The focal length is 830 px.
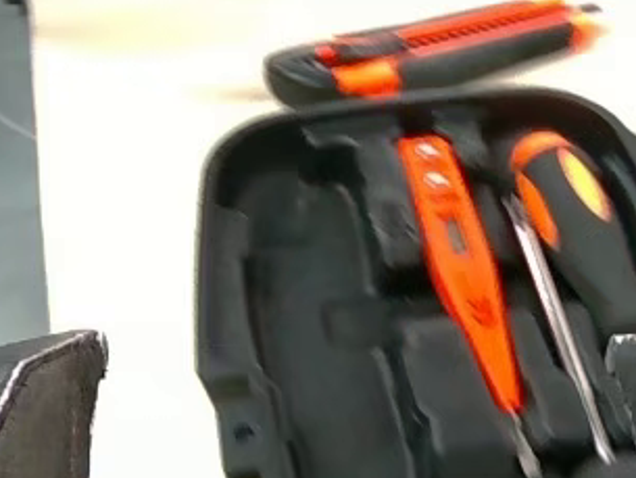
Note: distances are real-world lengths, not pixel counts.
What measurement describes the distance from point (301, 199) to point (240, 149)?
0.026 m

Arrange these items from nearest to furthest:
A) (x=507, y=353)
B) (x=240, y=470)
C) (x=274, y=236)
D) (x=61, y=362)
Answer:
(x=61, y=362), (x=240, y=470), (x=507, y=353), (x=274, y=236)

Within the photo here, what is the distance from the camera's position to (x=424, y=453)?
0.204m

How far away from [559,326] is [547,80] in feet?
0.459

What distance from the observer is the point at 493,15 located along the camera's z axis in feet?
1.150

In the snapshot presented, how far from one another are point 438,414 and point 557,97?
0.129m

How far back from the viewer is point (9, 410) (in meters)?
0.069

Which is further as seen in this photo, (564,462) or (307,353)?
(307,353)

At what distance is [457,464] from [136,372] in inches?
3.80

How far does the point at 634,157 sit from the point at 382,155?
0.257ft

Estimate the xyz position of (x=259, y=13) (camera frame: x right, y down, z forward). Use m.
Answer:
(-0.025, -0.096, 0.370)

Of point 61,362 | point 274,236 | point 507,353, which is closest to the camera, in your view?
point 61,362

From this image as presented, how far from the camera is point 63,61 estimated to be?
347 mm

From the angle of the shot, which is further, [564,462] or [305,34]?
[305,34]

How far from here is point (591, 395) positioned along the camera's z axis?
0.693ft

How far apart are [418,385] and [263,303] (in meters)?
0.060

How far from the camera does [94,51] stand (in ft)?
1.156

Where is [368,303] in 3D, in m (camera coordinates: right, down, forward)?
(0.015, 0.020, 0.252)

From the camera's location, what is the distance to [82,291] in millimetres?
259

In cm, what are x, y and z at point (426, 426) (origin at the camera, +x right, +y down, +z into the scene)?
(2.7, 4.6, 20.4)

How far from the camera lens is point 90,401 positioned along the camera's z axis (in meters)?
0.099

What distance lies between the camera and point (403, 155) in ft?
0.898

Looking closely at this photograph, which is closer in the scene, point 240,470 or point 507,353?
point 240,470
